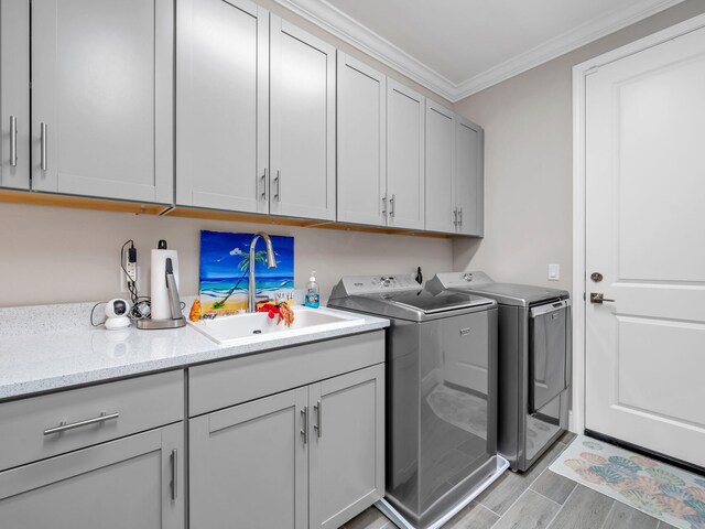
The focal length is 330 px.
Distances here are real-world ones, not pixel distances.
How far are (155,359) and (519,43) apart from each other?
9.60ft

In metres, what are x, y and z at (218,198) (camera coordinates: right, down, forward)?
(-0.57, -0.28, 1.41)

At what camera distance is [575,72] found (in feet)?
7.54

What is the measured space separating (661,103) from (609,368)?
1.64 metres

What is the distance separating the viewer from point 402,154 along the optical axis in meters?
2.12

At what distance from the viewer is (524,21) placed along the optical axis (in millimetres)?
2170

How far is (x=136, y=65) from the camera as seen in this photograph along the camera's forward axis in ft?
4.00

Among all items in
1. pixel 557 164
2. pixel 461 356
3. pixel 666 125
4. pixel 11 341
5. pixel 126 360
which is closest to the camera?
pixel 126 360

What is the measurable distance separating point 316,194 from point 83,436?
1280 millimetres

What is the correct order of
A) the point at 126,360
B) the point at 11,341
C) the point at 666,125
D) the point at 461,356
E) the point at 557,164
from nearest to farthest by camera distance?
1. the point at 126,360
2. the point at 11,341
3. the point at 461,356
4. the point at 666,125
5. the point at 557,164

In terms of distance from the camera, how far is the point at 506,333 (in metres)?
1.95

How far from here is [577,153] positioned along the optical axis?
7.50 feet

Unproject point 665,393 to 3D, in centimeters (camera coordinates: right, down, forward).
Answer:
(184, 76, 196)

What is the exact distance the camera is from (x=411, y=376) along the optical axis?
1517 millimetres

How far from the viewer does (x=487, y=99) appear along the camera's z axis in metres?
2.82

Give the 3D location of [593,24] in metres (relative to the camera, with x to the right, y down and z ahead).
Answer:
(1.57, -1.56, 2.18)

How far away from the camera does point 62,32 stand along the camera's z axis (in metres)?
1.09

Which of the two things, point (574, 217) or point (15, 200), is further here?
point (574, 217)

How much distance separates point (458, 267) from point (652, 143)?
5.02 ft

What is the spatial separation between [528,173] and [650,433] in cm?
185

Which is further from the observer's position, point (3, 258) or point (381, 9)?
point (381, 9)

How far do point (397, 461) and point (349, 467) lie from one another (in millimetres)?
267

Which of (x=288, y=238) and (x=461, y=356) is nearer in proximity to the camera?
(x=461, y=356)
